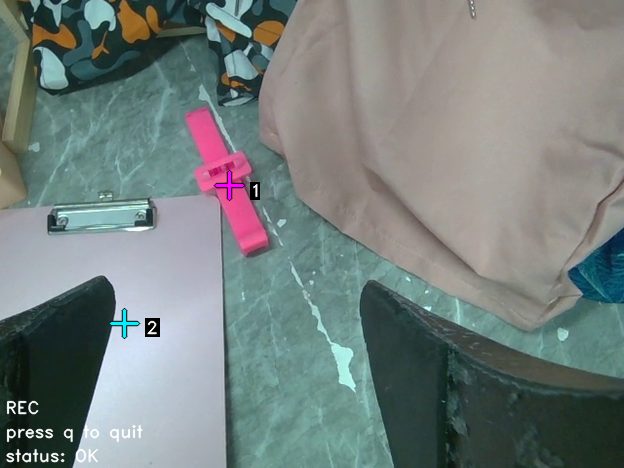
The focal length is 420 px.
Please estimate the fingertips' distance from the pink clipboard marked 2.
9.1 inches.
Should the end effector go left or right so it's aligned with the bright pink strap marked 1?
Left.
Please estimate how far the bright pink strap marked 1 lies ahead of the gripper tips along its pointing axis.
7.8 inches.
